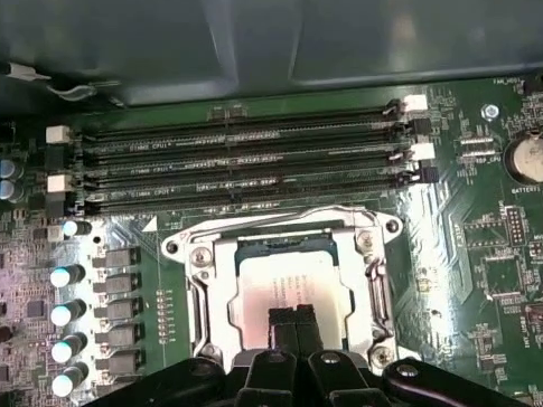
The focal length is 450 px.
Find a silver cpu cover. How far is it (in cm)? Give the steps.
Pixel: (338, 276)
Opposite edges: (189, 287), (388, 290)
Size in pixels = √((388 - 189)² + (290 - 287)²) = 199 px
Actual size ≈ 8.2 cm
Depth = focal length · actual size / size in pixels = 450 · 8.2 / 199 = 18.5 cm
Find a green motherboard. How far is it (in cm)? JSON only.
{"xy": [507, 287], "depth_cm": 18.9}
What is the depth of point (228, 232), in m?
0.188
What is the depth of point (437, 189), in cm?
19.5
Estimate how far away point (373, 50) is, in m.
0.166
